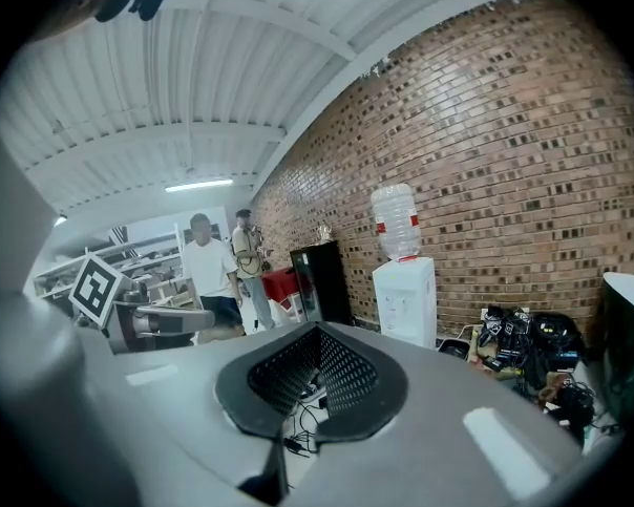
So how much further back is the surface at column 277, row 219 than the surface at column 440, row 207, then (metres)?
1.96 meters
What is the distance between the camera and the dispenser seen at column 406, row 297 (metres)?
0.78 meters
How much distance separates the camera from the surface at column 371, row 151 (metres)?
1.13 meters
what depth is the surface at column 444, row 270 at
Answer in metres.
0.92 meters
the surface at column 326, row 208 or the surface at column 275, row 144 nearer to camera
The surface at column 326, row 208
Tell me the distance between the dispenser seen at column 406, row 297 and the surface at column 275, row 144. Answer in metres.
2.99 meters
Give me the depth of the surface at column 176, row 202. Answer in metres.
2.95 meters
